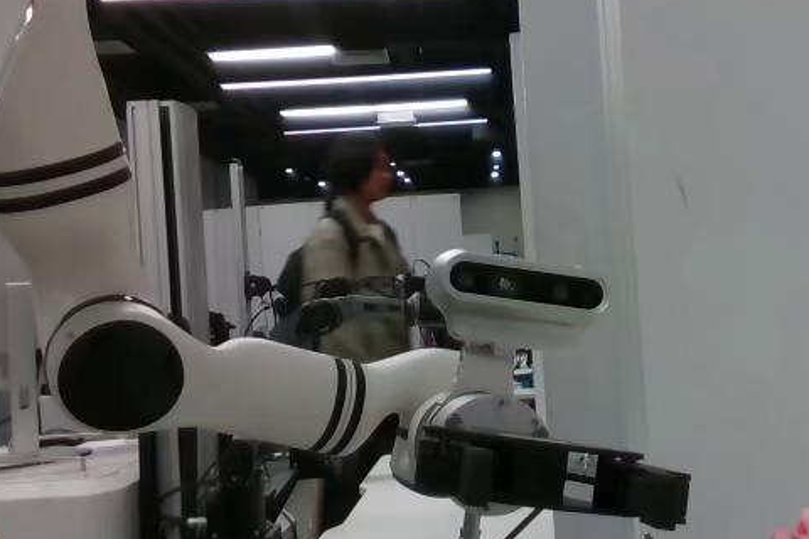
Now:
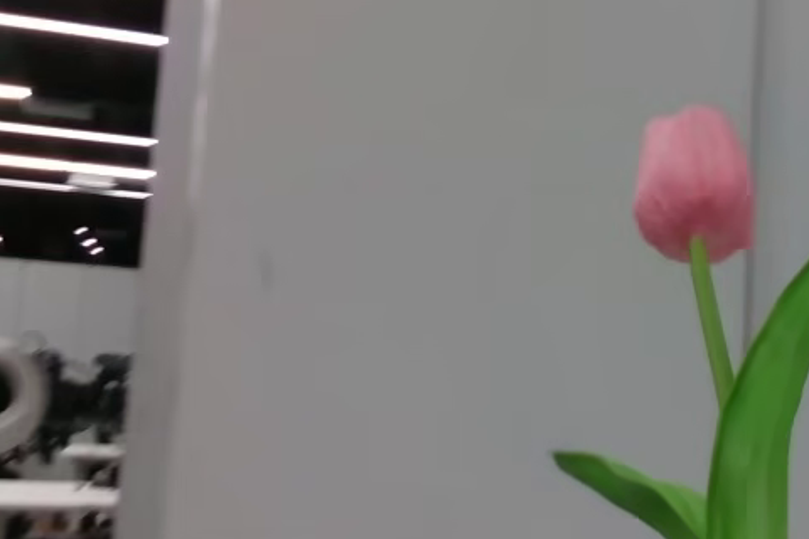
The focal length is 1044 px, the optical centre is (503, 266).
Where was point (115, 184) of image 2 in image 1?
[416, 118]
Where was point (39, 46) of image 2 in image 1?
[336, 3]
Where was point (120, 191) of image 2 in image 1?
[422, 123]
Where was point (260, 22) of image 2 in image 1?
[644, 6]
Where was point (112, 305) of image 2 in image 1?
[429, 230]
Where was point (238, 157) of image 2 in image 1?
[641, 113]
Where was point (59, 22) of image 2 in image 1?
out of view
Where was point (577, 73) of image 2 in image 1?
out of view
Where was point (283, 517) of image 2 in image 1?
[712, 376]
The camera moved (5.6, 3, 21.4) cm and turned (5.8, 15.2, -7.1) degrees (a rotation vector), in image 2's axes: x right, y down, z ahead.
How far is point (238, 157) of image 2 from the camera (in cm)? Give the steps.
Same point in image 1: (641, 113)
Lens distortion: small
With the camera's turn undone = (641, 113) rotated by (-5.8, -15.2, 7.1) degrees = (374, 221)
Disparity in x = 374 - 238 = 136 px
Pixels from centre = 374 - 503 = -129 px
Depth = (focal length * move right - pixels from centre * move ahead) / disparity = (1044 * 5.6 - (-129) * 21.4) / 136 = (5846.4 - (-2760.6)) / 136 = 8607 / 136 = 63.3 cm
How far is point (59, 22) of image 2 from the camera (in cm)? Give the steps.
Same point in image 1: out of view, so can't triangulate
Depth: about 575.4 cm
